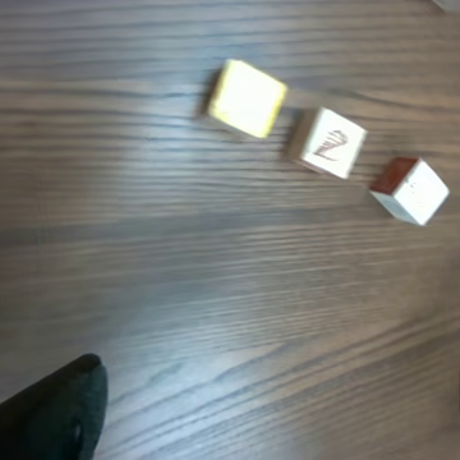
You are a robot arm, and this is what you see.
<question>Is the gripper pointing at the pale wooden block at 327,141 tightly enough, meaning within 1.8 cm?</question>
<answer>nope</answer>
